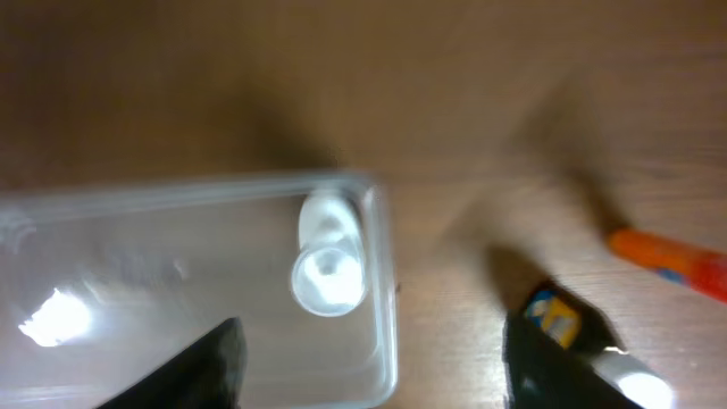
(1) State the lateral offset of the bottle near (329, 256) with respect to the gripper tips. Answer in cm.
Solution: Around 1.3 centimeters to the left.
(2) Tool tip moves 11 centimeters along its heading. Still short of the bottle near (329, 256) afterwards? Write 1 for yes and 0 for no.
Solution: 0
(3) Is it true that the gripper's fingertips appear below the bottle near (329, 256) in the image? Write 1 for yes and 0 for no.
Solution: 1.
